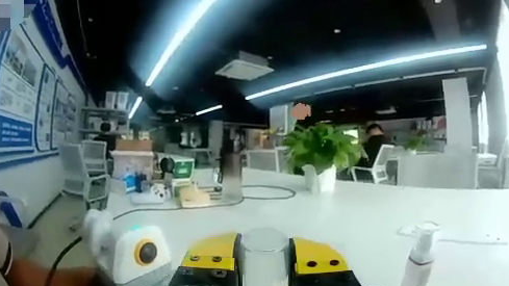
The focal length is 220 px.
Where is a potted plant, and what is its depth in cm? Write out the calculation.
Location: (322, 150)
Endpoints: (303, 170), (342, 131)
Apparent size = √((342 - 303)² + (170 - 131)²) = 55 px
Actual size ≈ 24.4 cm
Depth = focal length × actual size / apparent size = 220 × 24.4 / 55 = 97.6 cm
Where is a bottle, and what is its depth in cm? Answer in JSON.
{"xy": [422, 257], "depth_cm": 17.7}
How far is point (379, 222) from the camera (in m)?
0.533
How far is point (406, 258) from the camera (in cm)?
31.2
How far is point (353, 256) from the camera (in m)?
0.361
